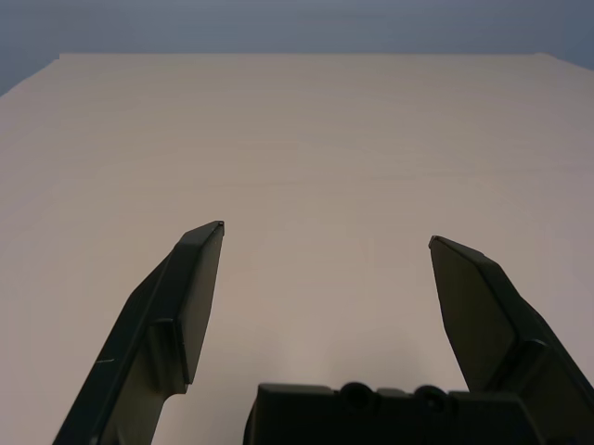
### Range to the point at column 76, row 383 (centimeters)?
Somewhere near 18.5 cm.

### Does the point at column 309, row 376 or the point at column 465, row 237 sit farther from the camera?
The point at column 465, row 237 is further.

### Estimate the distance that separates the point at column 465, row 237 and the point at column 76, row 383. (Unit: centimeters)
roughly 26.7 cm

